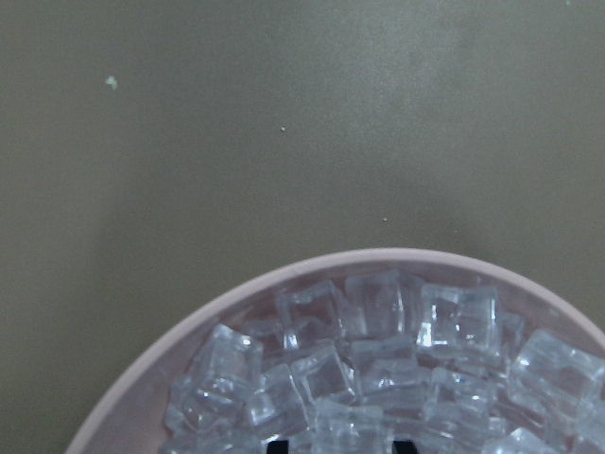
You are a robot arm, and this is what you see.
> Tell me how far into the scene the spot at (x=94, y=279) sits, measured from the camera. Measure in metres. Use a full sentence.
Seen from the camera, the spot at (x=94, y=279) lies at a depth of 0.206 metres.
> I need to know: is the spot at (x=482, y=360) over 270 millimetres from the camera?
nope
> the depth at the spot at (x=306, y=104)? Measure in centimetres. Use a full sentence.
The distance from the camera to the spot at (x=306, y=104) is 22.5 centimetres.
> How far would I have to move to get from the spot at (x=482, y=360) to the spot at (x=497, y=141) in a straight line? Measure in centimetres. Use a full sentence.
In the real scene, the spot at (x=482, y=360) and the spot at (x=497, y=141) are separated by 12.3 centimetres, point to point.
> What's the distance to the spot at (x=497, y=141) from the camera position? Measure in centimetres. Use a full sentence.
From the lens, the spot at (x=497, y=141) is about 24.1 centimetres away.
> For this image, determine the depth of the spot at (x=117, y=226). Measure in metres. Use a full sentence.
The range from the camera to the spot at (x=117, y=226) is 0.209 metres.
